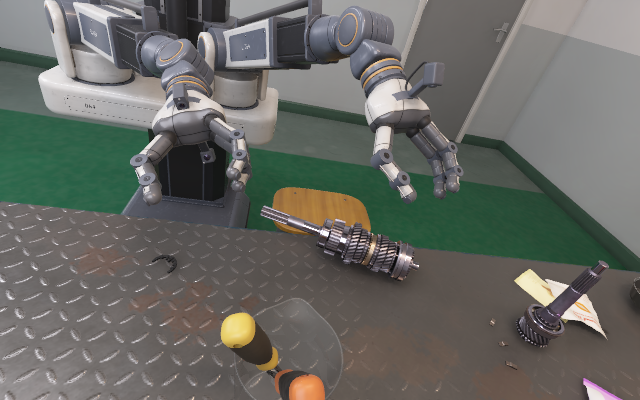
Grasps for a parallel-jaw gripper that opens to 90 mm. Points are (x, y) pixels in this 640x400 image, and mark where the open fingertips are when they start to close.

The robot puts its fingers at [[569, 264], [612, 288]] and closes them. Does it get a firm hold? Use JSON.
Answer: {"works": true}

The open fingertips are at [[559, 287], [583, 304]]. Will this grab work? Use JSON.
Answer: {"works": false, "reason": "misses"}

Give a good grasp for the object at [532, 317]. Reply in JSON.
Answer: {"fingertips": [[578, 269], [602, 285]]}

